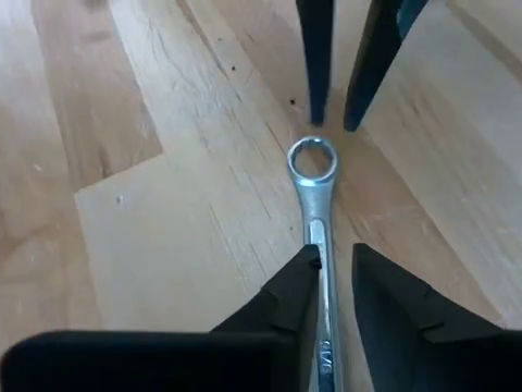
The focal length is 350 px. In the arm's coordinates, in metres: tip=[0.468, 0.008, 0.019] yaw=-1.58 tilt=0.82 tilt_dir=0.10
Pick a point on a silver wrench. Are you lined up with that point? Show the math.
Silver wrench: at (318, 222)
Going straight down, the gripper lands at: (341, 278)
Offset right in the picture: about -0.009 m
Offset up in the picture: about 0.023 m
Picture right, in the arm's axes = (cos(yaw), sin(yaw)) = (cos(-1.58), sin(-1.58)) = (-0.009, -1.000)
Picture up, in the arm's axes = (-sin(yaw), cos(yaw)) = (1.000, -0.009)
Move = offset right * picture right + offset up * picture up = -0.009 * (-0.009, -1.000) + 0.023 * (1.000, -0.009) = (0.023, 0.009) m
Target = tip + move = (0.468, 0.008) + (0.023, 0.009) = (0.491, 0.017) m
Distance to move = sqrt(0.023^2 + 0.009^2) = 0.025 m
Lined up (within 0.02 m)? 0.025 >= 0.02, so no
